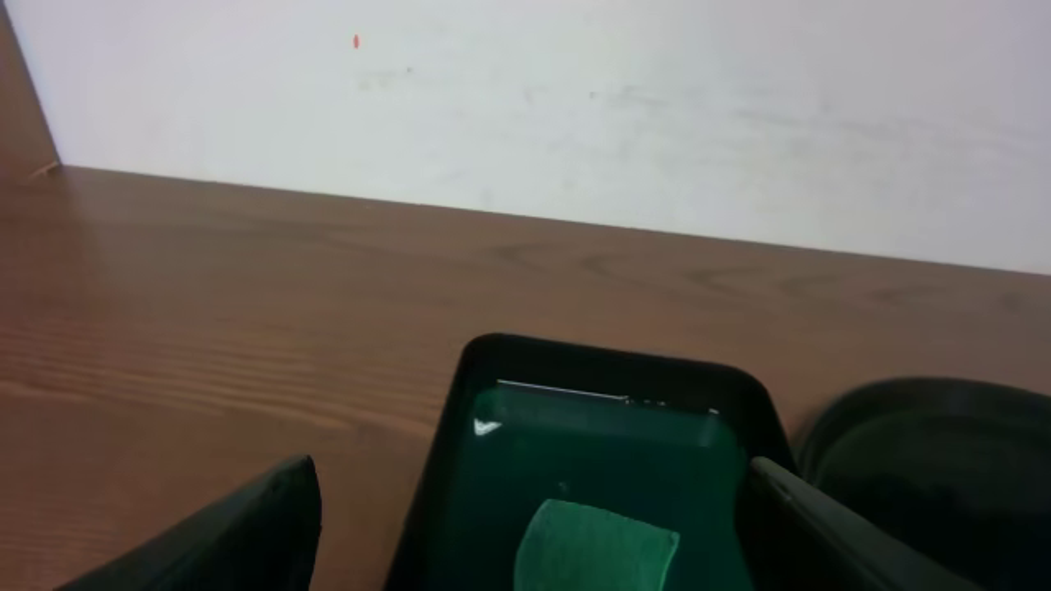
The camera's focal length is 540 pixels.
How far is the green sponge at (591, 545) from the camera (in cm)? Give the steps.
Real span ≈ 7.1 cm
Endpoints: (519, 545), (675, 545)
Span in the image = 675 - 519 = 156 px
Distance from the camera = focal length × real span / span in the image = 540 × 7.1 / 156 = 24.6 cm
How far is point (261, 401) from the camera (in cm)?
33.0
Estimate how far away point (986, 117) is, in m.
0.541
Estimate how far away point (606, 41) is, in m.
0.520
